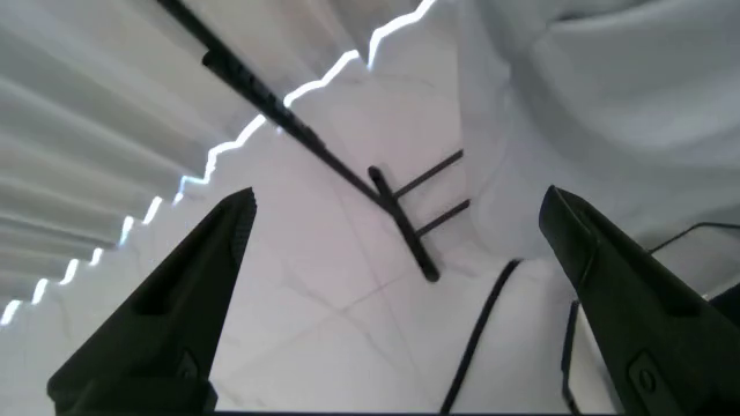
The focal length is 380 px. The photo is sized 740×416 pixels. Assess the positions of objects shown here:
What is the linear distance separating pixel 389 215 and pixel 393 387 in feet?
1.58

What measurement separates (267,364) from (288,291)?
0.23 meters

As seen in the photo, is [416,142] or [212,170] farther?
[212,170]

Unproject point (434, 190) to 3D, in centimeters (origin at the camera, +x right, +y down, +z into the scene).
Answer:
(19.7, -6.0, 112.2)

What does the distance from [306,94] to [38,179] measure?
959mm

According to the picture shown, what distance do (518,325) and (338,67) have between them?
3.553 feet

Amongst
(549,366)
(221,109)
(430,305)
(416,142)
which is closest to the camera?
(549,366)

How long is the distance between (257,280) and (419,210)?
597mm

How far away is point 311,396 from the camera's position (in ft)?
3.47

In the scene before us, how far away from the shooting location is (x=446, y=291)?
3.317 ft

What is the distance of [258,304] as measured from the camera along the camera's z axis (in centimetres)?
124.1

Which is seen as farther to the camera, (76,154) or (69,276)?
(69,276)

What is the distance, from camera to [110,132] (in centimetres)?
121.8

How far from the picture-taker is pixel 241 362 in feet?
3.90

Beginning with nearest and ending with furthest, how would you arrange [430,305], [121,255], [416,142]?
[430,305] < [416,142] < [121,255]

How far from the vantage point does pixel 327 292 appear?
1155 mm

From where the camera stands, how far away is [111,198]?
1.44 metres

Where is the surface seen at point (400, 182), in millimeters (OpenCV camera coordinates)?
(102, -88, 1179)

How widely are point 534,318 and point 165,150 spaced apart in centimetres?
134.1

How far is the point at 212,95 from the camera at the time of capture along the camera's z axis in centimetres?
130.6

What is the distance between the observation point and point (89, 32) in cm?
98.7

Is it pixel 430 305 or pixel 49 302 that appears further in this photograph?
pixel 49 302

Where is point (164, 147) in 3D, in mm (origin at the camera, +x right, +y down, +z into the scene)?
(-751, -232, 1378)
